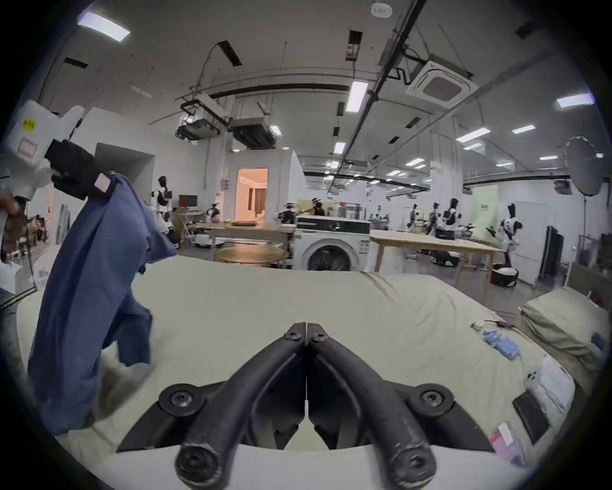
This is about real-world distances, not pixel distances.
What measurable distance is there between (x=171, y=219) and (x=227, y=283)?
4.54 meters

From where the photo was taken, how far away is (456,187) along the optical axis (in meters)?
4.73

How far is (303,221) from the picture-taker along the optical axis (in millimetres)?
1355

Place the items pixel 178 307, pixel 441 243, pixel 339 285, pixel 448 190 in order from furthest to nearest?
pixel 448 190 → pixel 441 243 → pixel 339 285 → pixel 178 307

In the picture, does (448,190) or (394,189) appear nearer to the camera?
(448,190)

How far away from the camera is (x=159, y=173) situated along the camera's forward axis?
3.61m

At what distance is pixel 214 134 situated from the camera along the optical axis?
189.29 inches

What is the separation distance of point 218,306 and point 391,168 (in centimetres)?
926.2

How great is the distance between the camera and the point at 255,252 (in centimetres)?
190.1

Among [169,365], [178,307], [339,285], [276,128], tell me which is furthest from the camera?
[276,128]

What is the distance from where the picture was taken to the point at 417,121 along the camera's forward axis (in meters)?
5.44

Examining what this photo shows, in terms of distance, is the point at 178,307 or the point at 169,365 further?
the point at 178,307

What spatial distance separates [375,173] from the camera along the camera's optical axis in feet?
26.13

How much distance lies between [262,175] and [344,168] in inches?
158.88

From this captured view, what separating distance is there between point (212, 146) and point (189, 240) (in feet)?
11.53

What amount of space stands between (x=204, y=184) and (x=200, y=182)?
0.480 feet

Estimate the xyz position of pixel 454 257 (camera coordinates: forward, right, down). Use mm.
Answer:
(3144, 3311, 287)

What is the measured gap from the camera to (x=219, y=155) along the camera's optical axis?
524.3 cm

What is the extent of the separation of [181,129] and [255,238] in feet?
18.11

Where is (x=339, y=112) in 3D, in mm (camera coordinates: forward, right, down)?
(6115, 1394, -5487)

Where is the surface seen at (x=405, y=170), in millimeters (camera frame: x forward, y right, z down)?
(7409, 4777, -3579)

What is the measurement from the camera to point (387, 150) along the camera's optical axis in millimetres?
7988

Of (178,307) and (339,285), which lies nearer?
(178,307)
